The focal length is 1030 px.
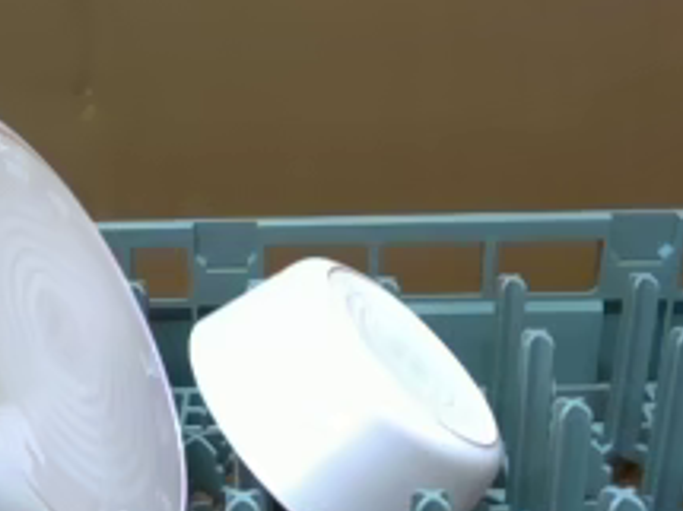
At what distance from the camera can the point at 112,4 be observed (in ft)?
1.861

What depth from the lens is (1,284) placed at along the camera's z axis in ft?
0.964

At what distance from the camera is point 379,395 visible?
1.043ft

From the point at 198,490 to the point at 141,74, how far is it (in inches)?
10.76

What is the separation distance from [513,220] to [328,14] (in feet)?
0.550

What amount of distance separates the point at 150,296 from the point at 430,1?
0.721 feet

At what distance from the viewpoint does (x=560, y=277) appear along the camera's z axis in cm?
50.6

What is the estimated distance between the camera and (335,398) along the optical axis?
1.040ft

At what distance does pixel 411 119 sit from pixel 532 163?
0.236ft

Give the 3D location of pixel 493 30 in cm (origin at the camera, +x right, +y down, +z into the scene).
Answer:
(7.8, -11.8, 57.8)

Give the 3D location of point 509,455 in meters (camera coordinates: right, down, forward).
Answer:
(0.067, 0.082, 0.426)

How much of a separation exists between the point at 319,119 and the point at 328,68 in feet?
0.093

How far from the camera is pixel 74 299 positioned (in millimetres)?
342

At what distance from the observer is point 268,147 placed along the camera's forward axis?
1.955 ft

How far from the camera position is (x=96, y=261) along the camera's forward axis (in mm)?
376

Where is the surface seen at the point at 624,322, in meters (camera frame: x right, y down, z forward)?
(0.122, 0.031, 0.476)

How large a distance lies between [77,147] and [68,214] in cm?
23.6

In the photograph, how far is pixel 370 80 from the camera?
0.584 metres
